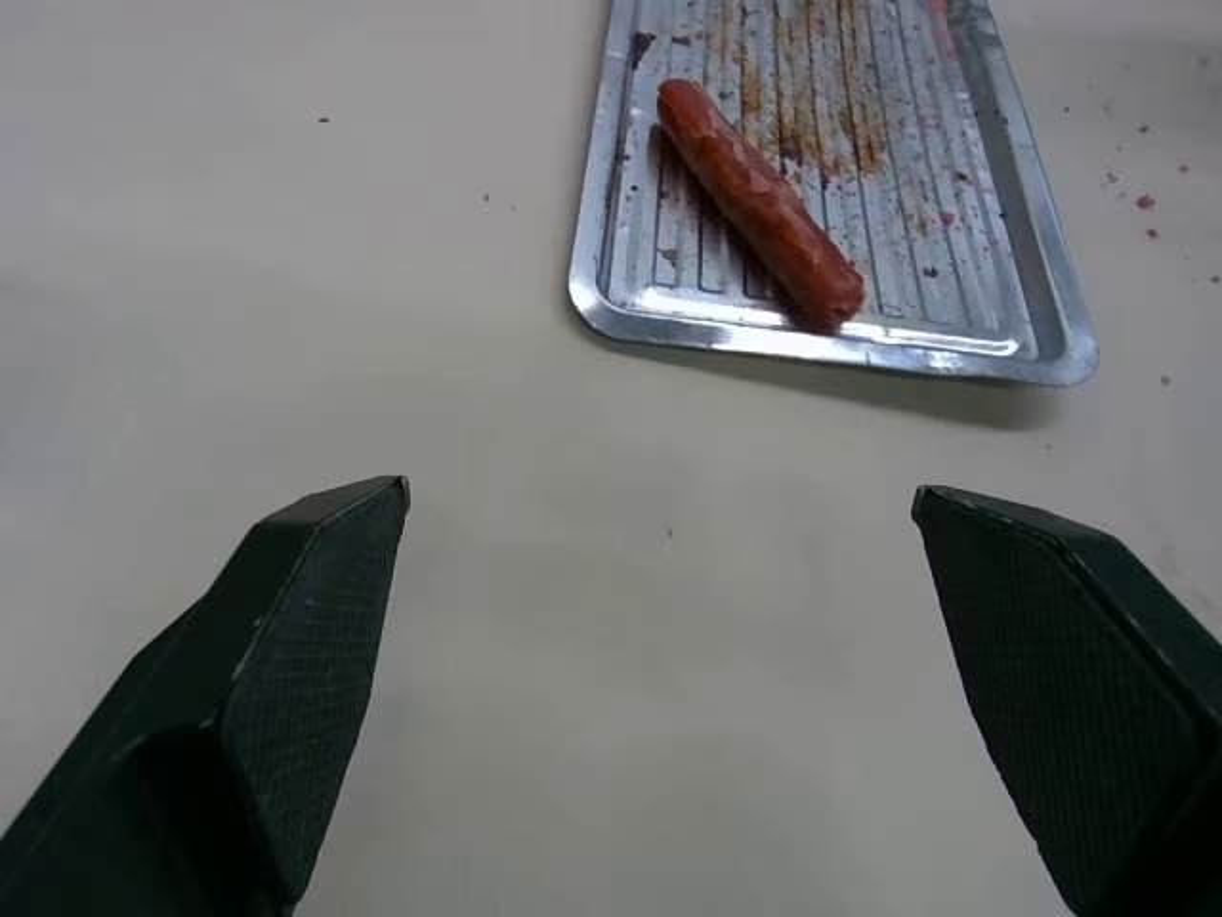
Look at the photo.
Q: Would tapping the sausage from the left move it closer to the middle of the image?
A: no
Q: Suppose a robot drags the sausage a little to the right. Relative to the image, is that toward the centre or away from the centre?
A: away from the centre
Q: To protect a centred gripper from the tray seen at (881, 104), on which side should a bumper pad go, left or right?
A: right
